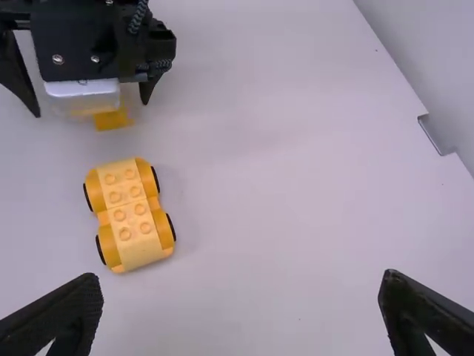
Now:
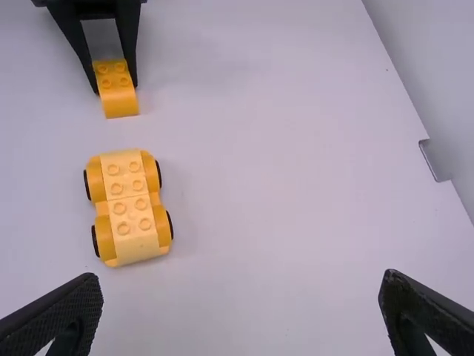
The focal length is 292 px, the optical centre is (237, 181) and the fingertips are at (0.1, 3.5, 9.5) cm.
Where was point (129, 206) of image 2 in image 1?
[128, 212]
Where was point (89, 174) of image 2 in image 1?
[89, 187]
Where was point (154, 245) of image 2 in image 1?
[156, 248]
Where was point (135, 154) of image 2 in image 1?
[129, 162]
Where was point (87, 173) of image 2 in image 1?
[87, 186]
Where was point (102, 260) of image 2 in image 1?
[109, 267]
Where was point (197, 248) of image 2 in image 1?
[199, 249]
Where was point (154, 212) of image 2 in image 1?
[153, 216]
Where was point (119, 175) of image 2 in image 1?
[116, 183]
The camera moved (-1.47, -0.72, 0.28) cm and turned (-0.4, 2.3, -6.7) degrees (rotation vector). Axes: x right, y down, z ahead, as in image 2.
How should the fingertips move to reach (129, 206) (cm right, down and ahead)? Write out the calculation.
Match in image 1: (128, 212)
Lens distortion: small
Corrected for the turn = (128, 212) rotated by (0.4, -2.3, 6.7) degrees = (112, 197)
Parallax in x = 112 - 129 = -17 px
Pixels from centre = 112 - 237 = -125 px
Depth = (focal length * move right - pixels from centre * move ahead) / parallax = (292 * (-1.47) - (-125) * 0.28) / (-17) = (-429.24 - (-35)) / (-17) = -394.24 / (-17) = 23.2 cm
Right of the camera = (x - centre x) * depth / focal length = (129 - 237) * 23.2 / 292 = -8.6 cm
Down from the camera = (y - centre y) * depth / focal length = (206 - 181) * 23.2 / 292 = 2.0 cm
Offset = (right, down, depth) - fingertips = (-8.6, 2.0, 23.2) - (0.1, 3.5, 9.5) = (-8.7, -1.5, 13.7) cm
Would the fingertips close on that exact spot? no
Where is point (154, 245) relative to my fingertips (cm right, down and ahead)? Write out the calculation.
Match in image 1: (156, 248)
Lens distortion: small
Corrected for the turn = (156, 248) rotated by (0.4, -2.3, 6.7) degrees = (136, 236)
Parallax in x = 136 - 154 = -18 px
Pixels from centre = 136 - 237 = -101 px
Depth = (focal length * move right - pixels from centre * move ahead) / parallax = (292 * (-1.47) - (-101) * 0.28) / (-18) = (-429.24 - (-28.28)) / (-18) = -400.96 / (-18) = 22.3 cm
Right of the camera = (x - centre x) * depth / focal length = (154 - 237) * 22.3 / 292 = -6.3 cm
Down from the camera = (y - centre y) * depth / focal length = (245 - 181) * 22.3 / 292 = 4.9 cm
Offset = (right, down, depth) - fingertips = (-6.3, 4.9, 22.3) - (0.1, 3.5, 9.5) = (-6.4, 1.4, 12.8) cm
Would the fingertips close on that exact spot? no
